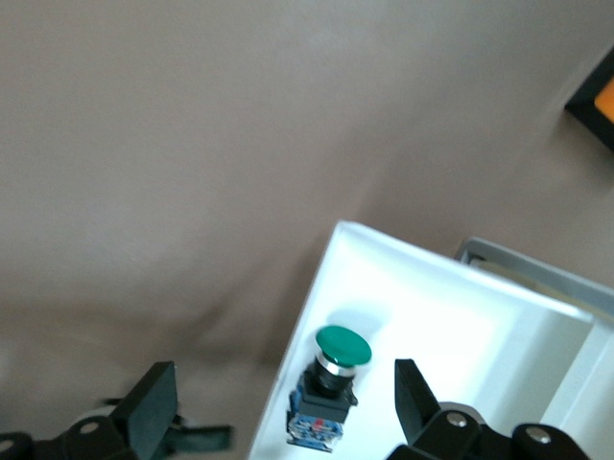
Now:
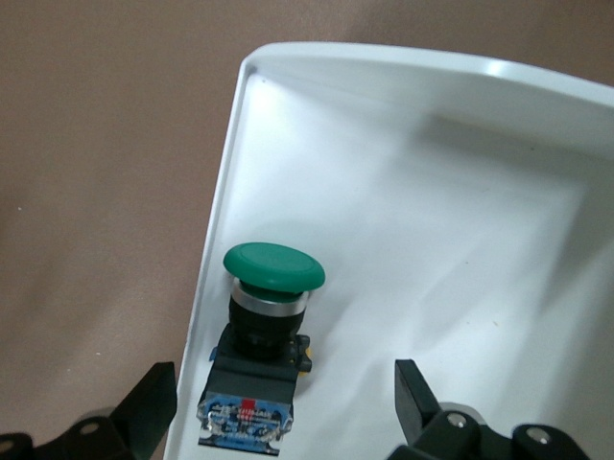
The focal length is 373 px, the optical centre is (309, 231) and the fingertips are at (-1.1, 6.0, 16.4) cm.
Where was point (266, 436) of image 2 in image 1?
[326, 441]
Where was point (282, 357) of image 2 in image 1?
[340, 396]
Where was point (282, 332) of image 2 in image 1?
[342, 383]
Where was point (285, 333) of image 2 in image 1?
[344, 384]
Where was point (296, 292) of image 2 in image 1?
[353, 364]
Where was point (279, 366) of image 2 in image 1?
[338, 401]
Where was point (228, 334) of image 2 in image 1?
[310, 379]
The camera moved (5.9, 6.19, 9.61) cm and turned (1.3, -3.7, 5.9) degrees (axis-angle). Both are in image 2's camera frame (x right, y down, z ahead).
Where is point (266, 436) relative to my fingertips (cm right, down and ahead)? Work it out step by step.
Same point in image 1: (326, 441)
Lens distortion: small
Without the rotation = (326, 441) rotated by (-1.3, 3.7, -5.9) degrees = (373, 450)
Shift in x = 373 - 266 = 107 px
Pixels from centre = 373 - 309 = 64 px
Depth = (focal length * move right - pixels from centre * move ahead) / shift = (373 * 5.9 - 64 * 9.61) / 107 = (2200.7 - 615.04) / 107 = 1585.66 / 107 = 14.8 cm
Right of the camera = (x - centre x) * depth / focal length = (266 - 309) * 14.8 / 373 = -1.7 cm
Down from the camera = (y - centre y) * depth / focal length = (436 - 231) * 14.8 / 373 = 8.1 cm
Offset = (right, down, depth) - fingertips = (-1.7, 8.1, 14.8) - (-1.1, 6.0, 16.4) = (-0.6, 2.1, -1.6) cm
Between the fingers? no
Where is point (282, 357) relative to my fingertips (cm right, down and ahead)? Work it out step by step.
Same point in image 1: (340, 396)
Lens distortion: small
Without the rotation = (340, 396) rotated by (-1.3, 3.7, -5.9) degrees = (382, 402)
Shift in x = 382 - 282 = 100 px
Pixels from centre = 382 - 309 = 73 px
Depth = (focal length * move right - pixels from centre * move ahead) / shift = (373 * 5.9 - 73 * 9.61) / 100 = (2200.7 - 701.53) / 100 = 1499.17 / 100 = 15.0 cm
Right of the camera = (x - centre x) * depth / focal length = (282 - 309) * 15.0 / 373 = -1.1 cm
Down from the camera = (y - centre y) * depth / focal length = (357 - 231) * 15.0 / 373 = 5.1 cm
Offset = (right, down, depth) - fingertips = (-1.1, 5.1, 15.0) - (-1.1, 6.0, 16.4) = (0.0, -0.9, -1.4) cm
Between the fingers? maybe
